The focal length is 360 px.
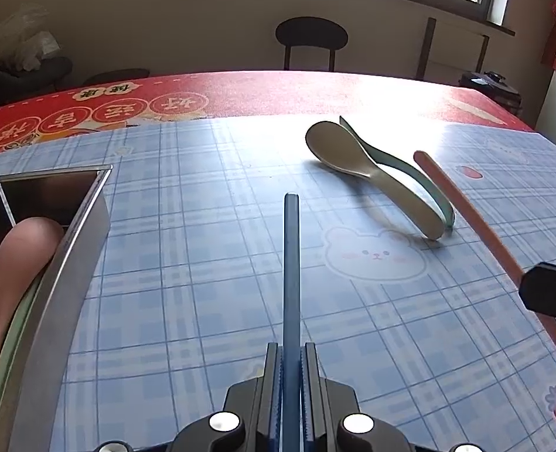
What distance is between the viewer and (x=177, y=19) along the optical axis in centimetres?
103.1

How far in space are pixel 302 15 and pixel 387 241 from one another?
1.19m

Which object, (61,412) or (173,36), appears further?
(173,36)

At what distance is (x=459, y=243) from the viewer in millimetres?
235

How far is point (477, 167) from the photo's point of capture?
1.122 feet

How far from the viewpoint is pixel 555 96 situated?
1340 mm

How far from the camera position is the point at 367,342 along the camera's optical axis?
6.50 inches

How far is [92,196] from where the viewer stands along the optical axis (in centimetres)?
17.7

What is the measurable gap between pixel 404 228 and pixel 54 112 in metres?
0.44

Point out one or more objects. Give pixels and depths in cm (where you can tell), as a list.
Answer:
- beige spoon (362, 163): 27.8 cm
- steel utensil box (70, 269): 15.0 cm
- red table (234, 93): 44.3 cm
- green spoon (422, 177)
- blue chopstick (290, 269)
- stool (311, 40): 112.2 cm

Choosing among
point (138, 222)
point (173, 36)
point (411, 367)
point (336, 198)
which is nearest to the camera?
point (411, 367)

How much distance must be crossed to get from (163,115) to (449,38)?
1.45m

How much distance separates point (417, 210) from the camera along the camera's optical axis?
0.770ft

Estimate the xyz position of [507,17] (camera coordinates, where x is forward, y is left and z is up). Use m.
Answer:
(1.262, -1.080, 1.041)

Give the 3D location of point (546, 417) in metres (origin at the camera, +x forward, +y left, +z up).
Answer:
(0.127, -0.138, -0.095)

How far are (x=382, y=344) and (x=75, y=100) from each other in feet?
1.61

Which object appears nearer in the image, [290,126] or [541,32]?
[290,126]

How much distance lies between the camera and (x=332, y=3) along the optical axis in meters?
1.13
